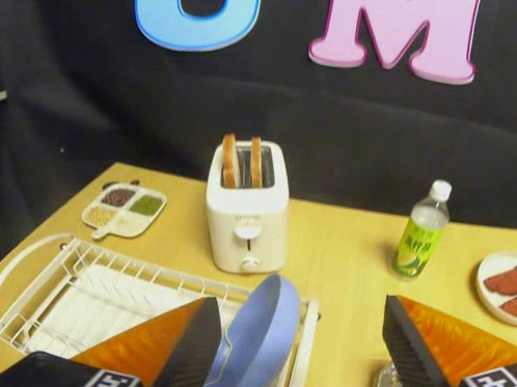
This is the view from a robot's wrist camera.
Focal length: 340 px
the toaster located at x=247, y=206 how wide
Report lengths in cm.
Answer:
~11.2 cm
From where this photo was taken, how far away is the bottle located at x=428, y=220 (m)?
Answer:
~0.479 m
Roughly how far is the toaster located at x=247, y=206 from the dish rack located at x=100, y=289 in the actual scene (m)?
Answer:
~0.284 m
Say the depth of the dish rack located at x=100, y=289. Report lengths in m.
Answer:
~0.415 m
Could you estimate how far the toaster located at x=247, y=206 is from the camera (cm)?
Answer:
~45.3 cm
